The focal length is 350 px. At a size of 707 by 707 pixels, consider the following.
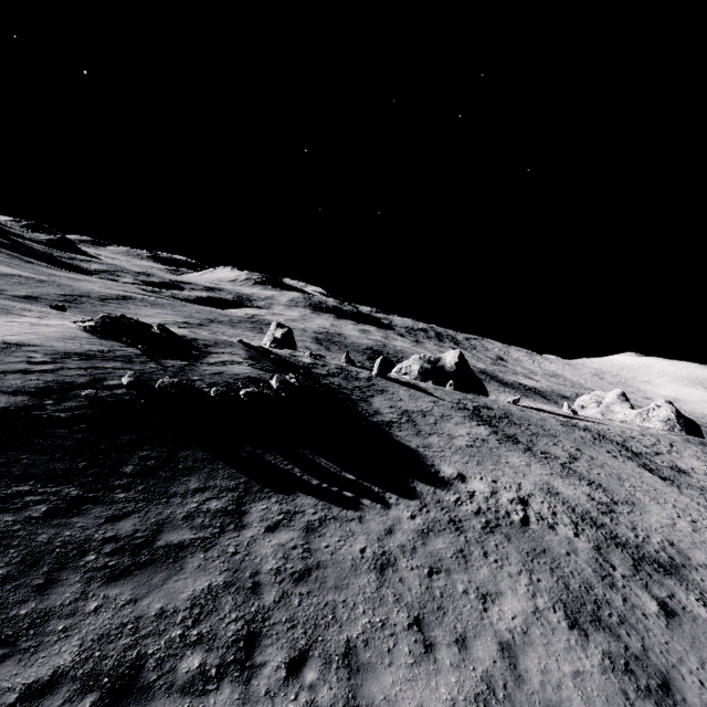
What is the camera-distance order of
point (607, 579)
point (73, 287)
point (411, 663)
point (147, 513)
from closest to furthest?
point (411, 663)
point (147, 513)
point (607, 579)
point (73, 287)

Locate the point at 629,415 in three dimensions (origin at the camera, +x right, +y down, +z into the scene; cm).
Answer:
(5399, 1223, 6925)

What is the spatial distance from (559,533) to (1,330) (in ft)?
90.2

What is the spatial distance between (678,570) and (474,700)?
43.9ft

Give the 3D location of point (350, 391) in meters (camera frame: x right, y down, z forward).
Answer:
(-0.22, 3.07, 28.52)

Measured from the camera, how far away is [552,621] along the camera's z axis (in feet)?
32.8

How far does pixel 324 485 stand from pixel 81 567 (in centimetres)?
802

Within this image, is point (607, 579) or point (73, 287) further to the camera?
point (73, 287)

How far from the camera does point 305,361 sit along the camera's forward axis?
115 feet

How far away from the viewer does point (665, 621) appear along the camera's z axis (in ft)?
36.7

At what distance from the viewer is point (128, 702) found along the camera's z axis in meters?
5.60

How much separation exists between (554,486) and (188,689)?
20.8 metres

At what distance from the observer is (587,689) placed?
26.6 feet

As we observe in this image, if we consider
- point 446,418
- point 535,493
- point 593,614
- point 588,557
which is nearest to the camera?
point 593,614

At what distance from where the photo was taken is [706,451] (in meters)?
48.6

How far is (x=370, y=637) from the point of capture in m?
7.99

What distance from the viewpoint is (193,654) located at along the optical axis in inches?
259

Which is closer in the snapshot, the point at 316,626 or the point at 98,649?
the point at 98,649

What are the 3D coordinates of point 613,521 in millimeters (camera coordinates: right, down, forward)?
(13132, 8504, 17844)

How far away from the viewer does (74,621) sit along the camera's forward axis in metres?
6.50

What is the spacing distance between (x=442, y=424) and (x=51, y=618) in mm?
24406

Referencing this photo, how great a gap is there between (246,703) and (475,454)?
760 inches
